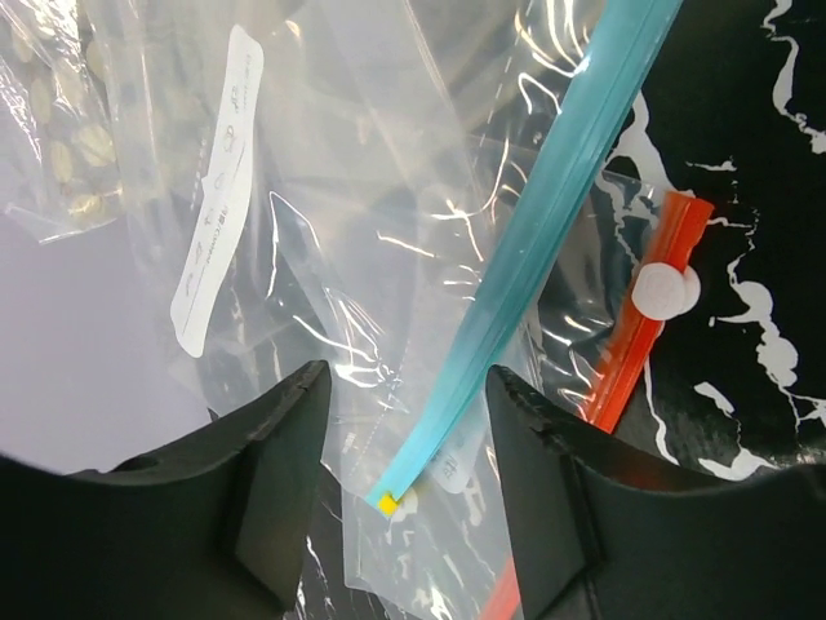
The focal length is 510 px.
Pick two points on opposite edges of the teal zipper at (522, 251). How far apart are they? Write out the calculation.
True span ≈ 1.8 cm
Opposite edges: (501, 241), (551, 265)
Span in pixels = √((551 - 501)² + (265 - 241)²) = 55 px
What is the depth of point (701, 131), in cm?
13.0
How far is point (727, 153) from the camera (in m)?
0.127
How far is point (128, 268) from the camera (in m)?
0.458
